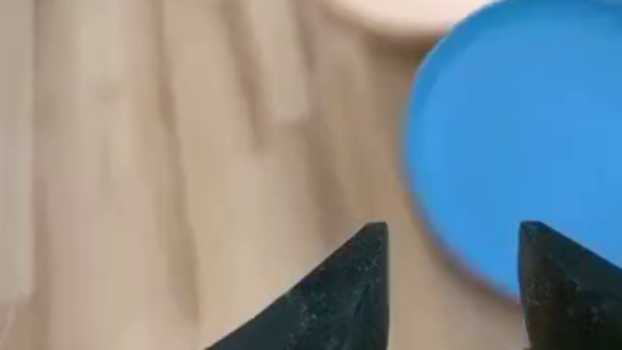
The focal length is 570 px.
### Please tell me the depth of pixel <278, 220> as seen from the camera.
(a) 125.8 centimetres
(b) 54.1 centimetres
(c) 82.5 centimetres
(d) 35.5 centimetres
(b) 54.1 centimetres

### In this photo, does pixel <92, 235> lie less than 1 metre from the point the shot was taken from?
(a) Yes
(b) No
(a) Yes

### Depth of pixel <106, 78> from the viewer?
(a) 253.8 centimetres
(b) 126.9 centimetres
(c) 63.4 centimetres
(c) 63.4 centimetres

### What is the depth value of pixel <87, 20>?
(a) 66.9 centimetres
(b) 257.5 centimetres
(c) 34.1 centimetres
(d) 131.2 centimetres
(a) 66.9 centimetres

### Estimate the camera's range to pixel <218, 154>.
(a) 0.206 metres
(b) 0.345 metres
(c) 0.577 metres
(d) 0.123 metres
(c) 0.577 metres

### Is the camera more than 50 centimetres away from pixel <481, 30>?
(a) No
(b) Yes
(a) No

